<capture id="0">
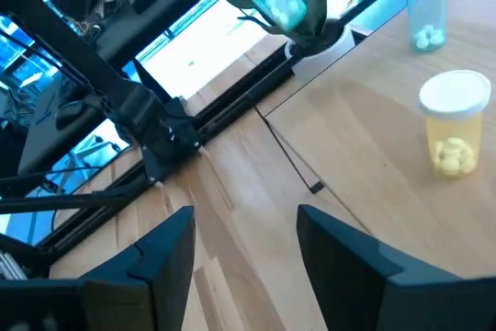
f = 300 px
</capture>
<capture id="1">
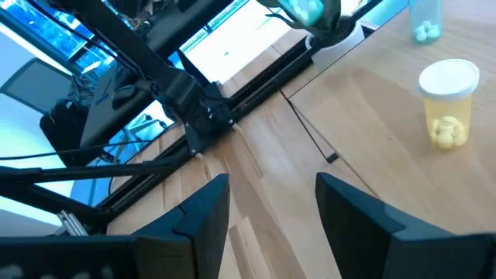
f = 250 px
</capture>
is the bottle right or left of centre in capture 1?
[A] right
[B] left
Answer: A
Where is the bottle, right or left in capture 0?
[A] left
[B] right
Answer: B
